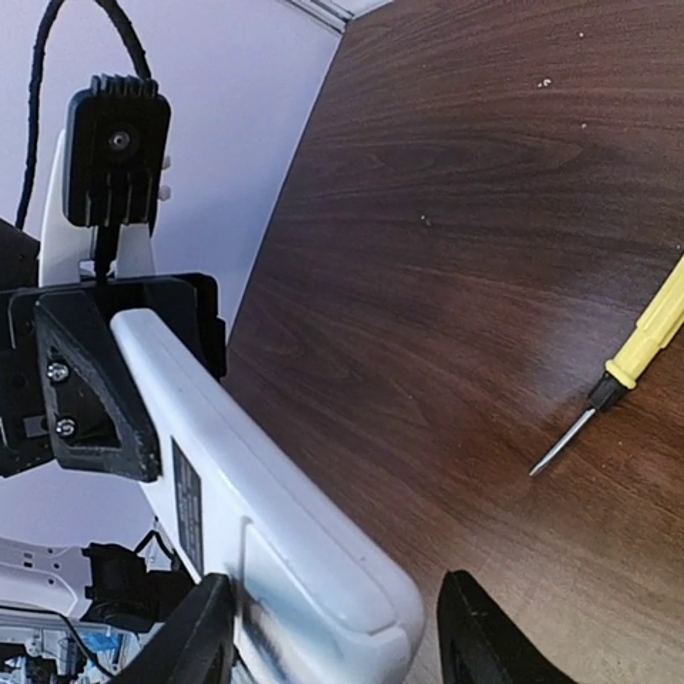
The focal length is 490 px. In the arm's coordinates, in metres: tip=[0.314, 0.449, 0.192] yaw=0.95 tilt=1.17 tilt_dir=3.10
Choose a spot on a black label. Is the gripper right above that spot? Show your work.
Black label: at (187, 478)
Where the gripper would land: (337, 598)
Error right in the image ~ -0.017 m
Error up in the image ~ 0.026 m
Image right, in the arm's axes = (cos(yaw), sin(yaw)) = (cos(0.95), sin(0.95)) = (0.582, 0.813)
Image up, in the arm's axes = (-sin(yaw), cos(yaw)) = (-0.813, 0.582)
Move = error right * image right + error up * image up = -0.017 * (0.582, 0.813) + 0.026 * (-0.813, 0.582) = (-0.031, 0.001) m
Target = tip + move = (0.314, 0.449) + (-0.031, 0.001) = (0.283, 0.450) m
Length of the move = sqrt((-0.031)**2 + 0.001**2) = 0.031 m
Lined up (within 0.02 m)? 0.031 >= 0.02, so no
